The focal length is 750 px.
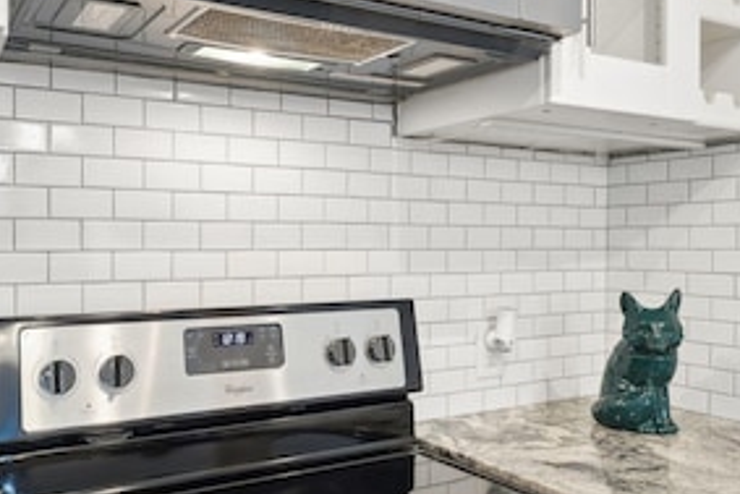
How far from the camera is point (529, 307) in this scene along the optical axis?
70.5 inches

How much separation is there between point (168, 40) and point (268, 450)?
2.22ft

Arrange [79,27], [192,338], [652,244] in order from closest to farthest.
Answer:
[79,27]
[192,338]
[652,244]

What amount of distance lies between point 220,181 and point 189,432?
0.45 meters

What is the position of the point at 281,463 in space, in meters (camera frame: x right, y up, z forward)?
(-0.15, -0.37, 1.25)

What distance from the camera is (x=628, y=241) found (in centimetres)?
191

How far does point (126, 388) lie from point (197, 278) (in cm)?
26

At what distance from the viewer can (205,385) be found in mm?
1200

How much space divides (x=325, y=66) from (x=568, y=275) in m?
0.90

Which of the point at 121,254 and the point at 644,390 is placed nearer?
the point at 121,254

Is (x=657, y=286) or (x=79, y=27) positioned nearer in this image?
(x=79, y=27)

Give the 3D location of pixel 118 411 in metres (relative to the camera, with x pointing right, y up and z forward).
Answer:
(-0.39, -0.25, 1.11)

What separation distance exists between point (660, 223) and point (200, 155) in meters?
1.11

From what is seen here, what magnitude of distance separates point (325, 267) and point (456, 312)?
0.35m

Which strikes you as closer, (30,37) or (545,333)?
(30,37)

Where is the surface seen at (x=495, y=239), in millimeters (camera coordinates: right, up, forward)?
(273, 15, 1737)

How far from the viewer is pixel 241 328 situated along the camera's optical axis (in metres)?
1.26

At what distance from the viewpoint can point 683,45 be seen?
4.76ft

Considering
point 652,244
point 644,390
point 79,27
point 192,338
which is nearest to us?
point 79,27

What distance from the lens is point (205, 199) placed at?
1.32 metres

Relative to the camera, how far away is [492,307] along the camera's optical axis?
5.66 feet

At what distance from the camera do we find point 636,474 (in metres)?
1.30

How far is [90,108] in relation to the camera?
1.20 m
